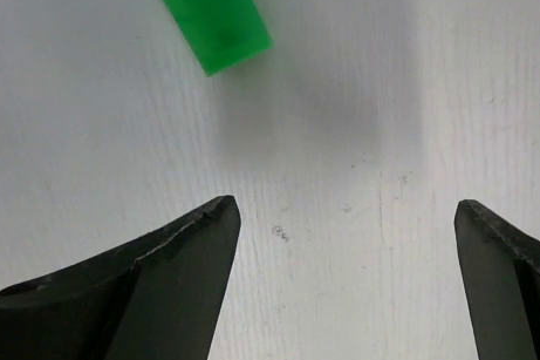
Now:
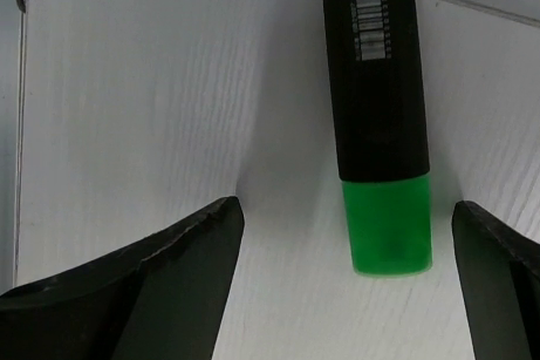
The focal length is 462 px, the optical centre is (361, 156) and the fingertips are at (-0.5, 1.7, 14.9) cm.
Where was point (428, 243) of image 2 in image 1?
[257, 18]
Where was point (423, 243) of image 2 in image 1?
[252, 20]
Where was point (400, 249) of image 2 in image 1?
[232, 36]
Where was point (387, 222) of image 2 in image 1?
[209, 11]
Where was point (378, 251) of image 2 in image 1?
[212, 45]
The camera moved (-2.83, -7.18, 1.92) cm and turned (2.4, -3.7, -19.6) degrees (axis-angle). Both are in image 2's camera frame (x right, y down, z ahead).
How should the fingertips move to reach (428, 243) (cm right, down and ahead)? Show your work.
Match in image 1: (257, 18)
Lens distortion: small
Corrected for the turn = (257, 18) rotated by (-2.4, 3.7, 19.6) degrees = (336, 18)
Disparity in y = 18 − 243 = -225 px
Pixels from centre = 18 − 156 = -138 px
Depth = (focal length × move down − pixels from centre × move ahead) ÷ disparity = (462 × (-7.18) − (-138) × 1.92) ÷ (-225) = (-3317.16 − (-264.96)) ÷ (-225) = -3052.2 ÷ (-225) = 13.6 cm
Right of the camera = (x − centre x) × depth ÷ focal length = (428 − 361) × 13.6 ÷ 462 = 2.0 cm
Down from the camera = (y − centre y) × depth ÷ focal length = (243 − 156) × 13.6 ÷ 462 = 2.6 cm
Offset = (right, down, depth) − fingertips = (2.0, 2.6, 13.6) − (-0.5, 1.7, 14.9) = (2.5, 0.9, -1.3) cm
Is that point where the fingertips would close? maybe
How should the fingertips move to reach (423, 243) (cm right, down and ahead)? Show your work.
Match in image 1: (252, 20)
Lens distortion: small
Corrected for the turn = (252, 20) rotated by (-2.4, 3.7, 19.6) degrees = (331, 19)
Disparity in y = 19 − 243 = -224 px
Pixels from centre = 19 − 156 = -137 px
Depth = (focal length × move down − pixels from centre × move ahead) ÷ disparity = (462 × (-7.18) − (-137) × 1.92) ÷ (-224) = (-3317.16 − (-263.04)) ÷ (-224) = -3054.12 ÷ (-224) = 13.6 cm
Right of the camera = (x − centre x) × depth ÷ focal length = (423 − 361) × 13.6 ÷ 462 = 1.8 cm
Down from the camera = (y − centre y) × depth ÷ focal length = (243 − 156) × 13.6 ÷ 462 = 2.6 cm
Offset = (right, down, depth) − fingertips = (1.8, 2.6, 13.6) − (-0.5, 1.7, 14.9) = (2.3, 0.9, -1.3) cm
Is that point where the fingertips would close? maybe
